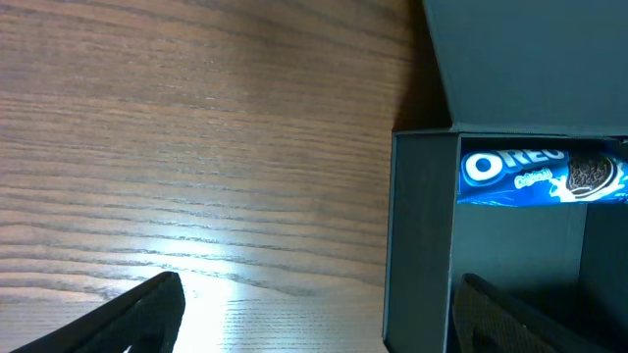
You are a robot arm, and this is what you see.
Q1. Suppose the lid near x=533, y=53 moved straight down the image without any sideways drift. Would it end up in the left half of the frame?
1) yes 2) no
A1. 2) no

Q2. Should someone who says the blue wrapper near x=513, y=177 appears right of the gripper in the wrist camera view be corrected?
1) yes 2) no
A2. 2) no

